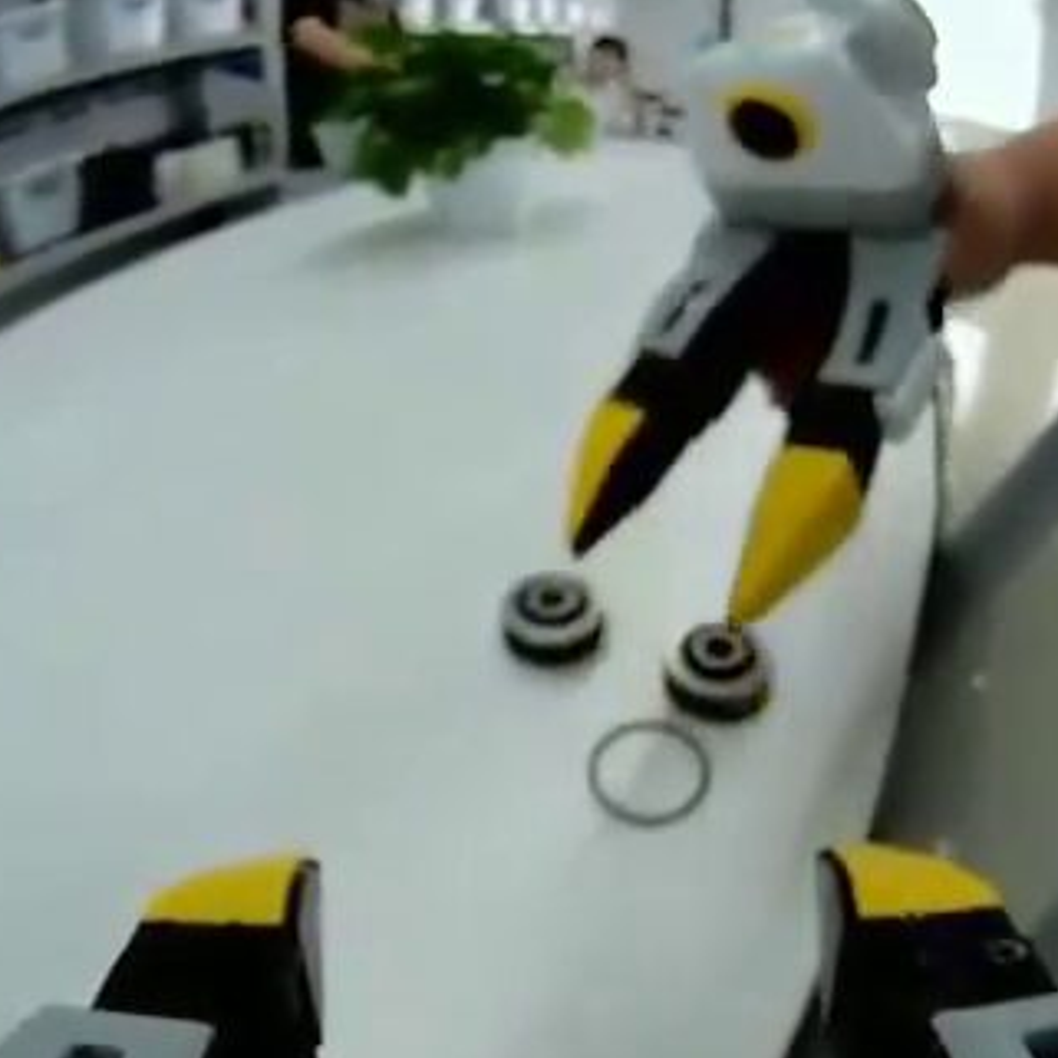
Scanning this photo from top to bottom, which do you reach first, the wheel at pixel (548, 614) or the plant? Answer: the plant
Compared with the wheel, does the plant need the focus ring turned more toward minimum focus? Answer: no
A robot ignoring depth compares the image sizes of the wheel and the plant. Would it overestimate or underestimate the true size of the plant relative to the wheel? Answer: underestimate
